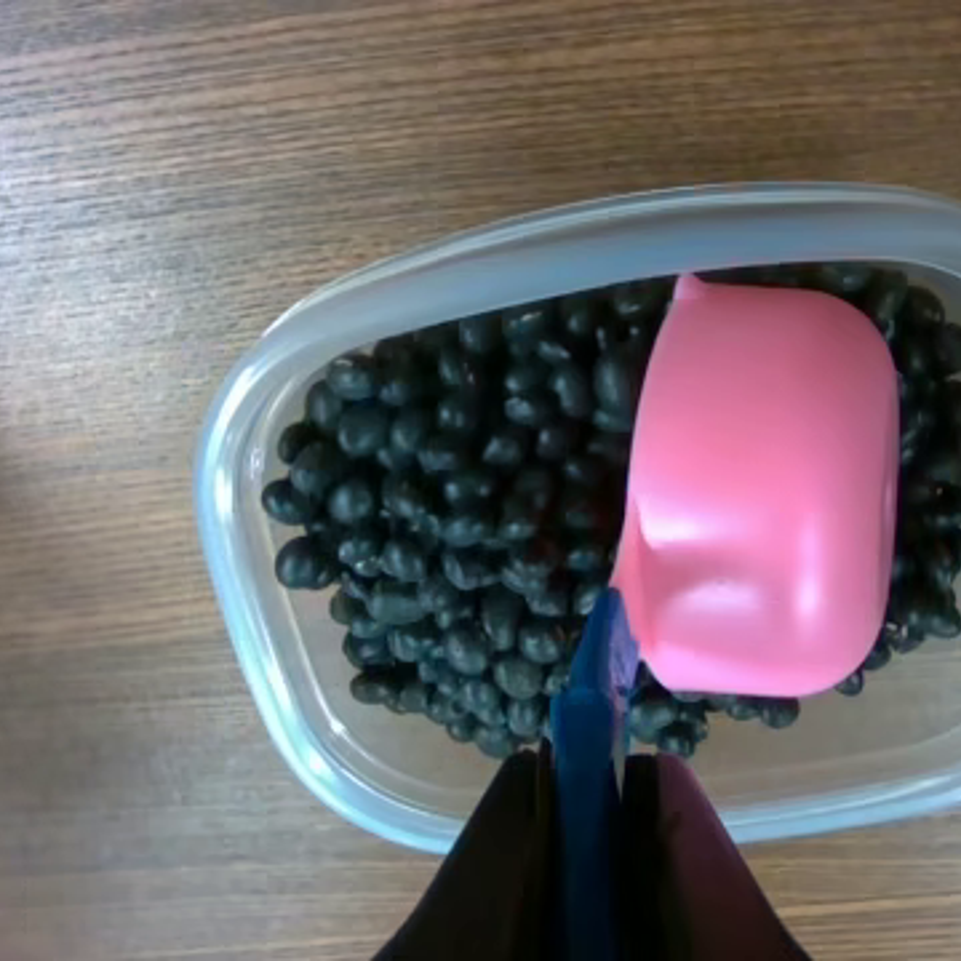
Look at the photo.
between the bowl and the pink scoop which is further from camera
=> bowl
